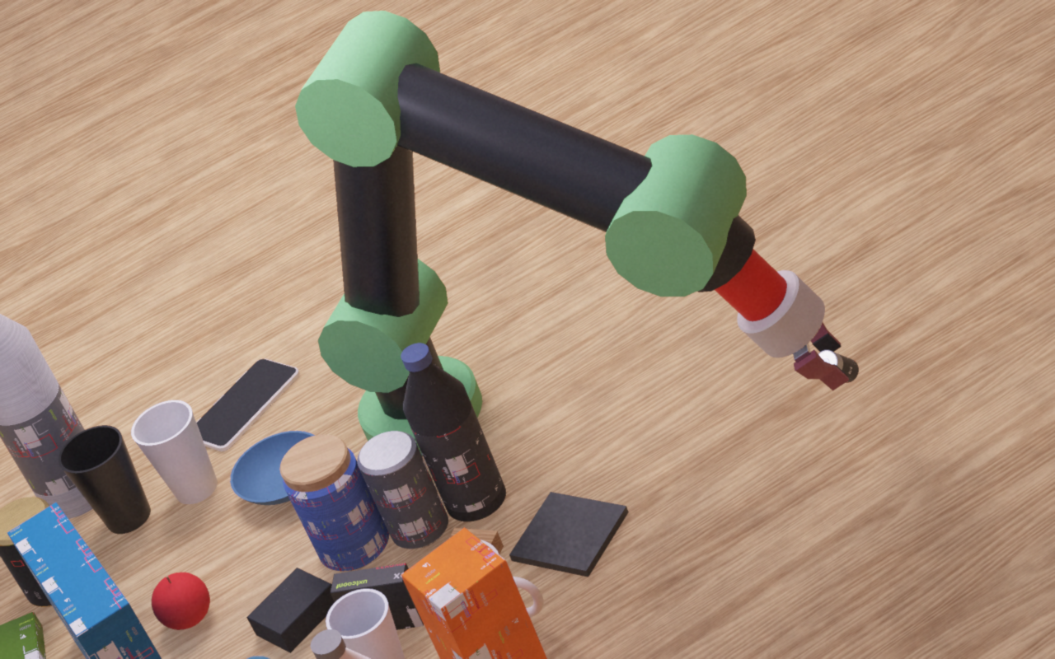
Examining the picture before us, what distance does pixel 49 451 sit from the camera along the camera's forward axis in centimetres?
242.8

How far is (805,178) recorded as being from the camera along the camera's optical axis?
2.591 m

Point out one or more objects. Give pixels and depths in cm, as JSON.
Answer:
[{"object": "cup", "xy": [106, 477], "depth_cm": 237.7}]

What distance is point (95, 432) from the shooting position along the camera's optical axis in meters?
2.425

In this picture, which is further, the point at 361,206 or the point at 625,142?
the point at 625,142

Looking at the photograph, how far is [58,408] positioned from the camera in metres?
2.420

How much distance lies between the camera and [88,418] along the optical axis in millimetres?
2634

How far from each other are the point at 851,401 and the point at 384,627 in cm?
56.4

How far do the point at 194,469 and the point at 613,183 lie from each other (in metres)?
0.683

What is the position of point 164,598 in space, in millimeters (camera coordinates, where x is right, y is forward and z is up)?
(-389, 2253, -288)

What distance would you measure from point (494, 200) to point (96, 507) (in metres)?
0.673

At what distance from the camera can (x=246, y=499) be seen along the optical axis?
2379mm

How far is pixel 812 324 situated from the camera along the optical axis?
2091 millimetres

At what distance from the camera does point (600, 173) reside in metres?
2.020

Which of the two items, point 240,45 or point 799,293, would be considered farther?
point 240,45

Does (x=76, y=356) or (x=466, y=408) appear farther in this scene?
(x=76, y=356)

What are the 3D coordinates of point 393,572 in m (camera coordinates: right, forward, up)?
(-0.137, 2.160, -0.249)

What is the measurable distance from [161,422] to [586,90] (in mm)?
803
